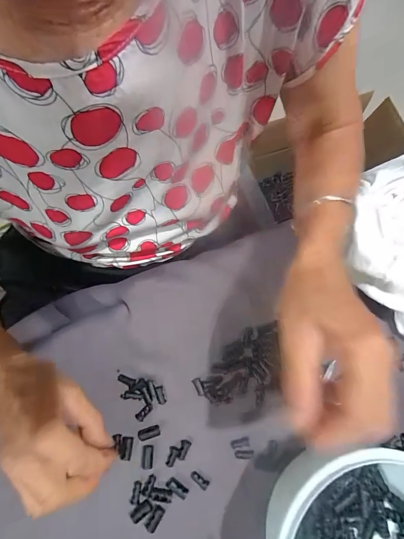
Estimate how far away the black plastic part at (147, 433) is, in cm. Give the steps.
Opposite edges: (137, 437), (160, 429)
True size ≈ 2.2 cm
Size in pixels = √((160 − 137)² + (437 − 429)²) = 24 px
Focal length ≈ 290 px
Distance from the camera = focal length × true size / size in pixels = 290 × 2.2 / 24 = 26.6 cm
